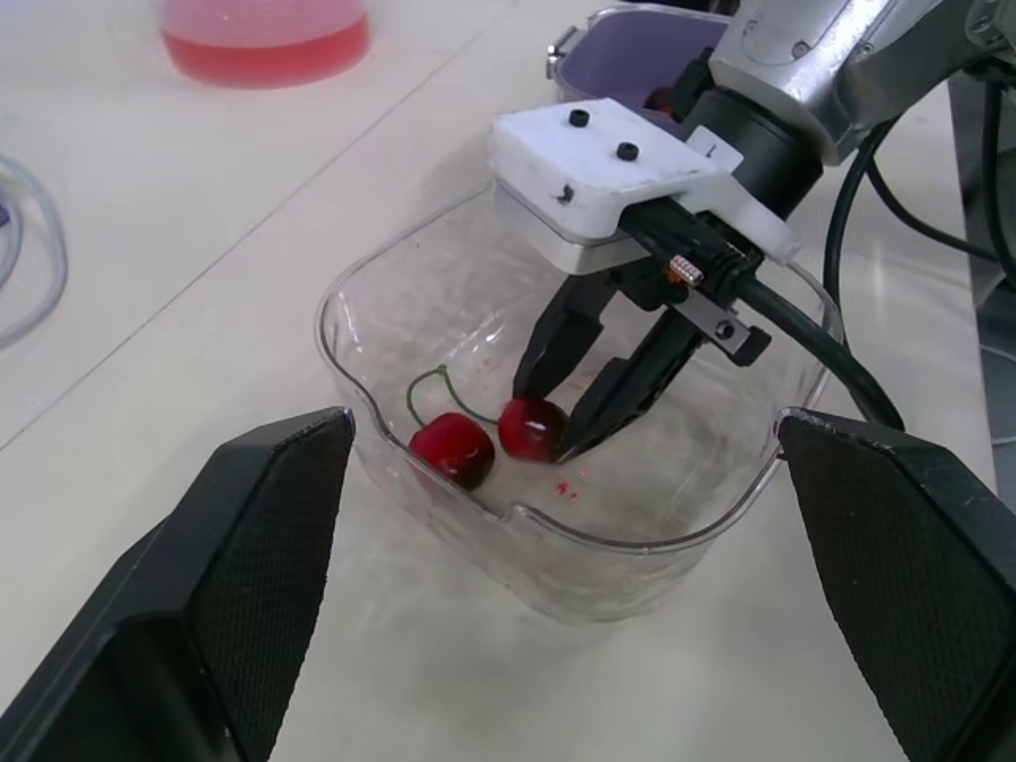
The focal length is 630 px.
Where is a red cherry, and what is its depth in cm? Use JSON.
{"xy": [450, 443], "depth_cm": 24.0}
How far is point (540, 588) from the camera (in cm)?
21.0
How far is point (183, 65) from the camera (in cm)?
46.5
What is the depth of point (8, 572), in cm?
21.4
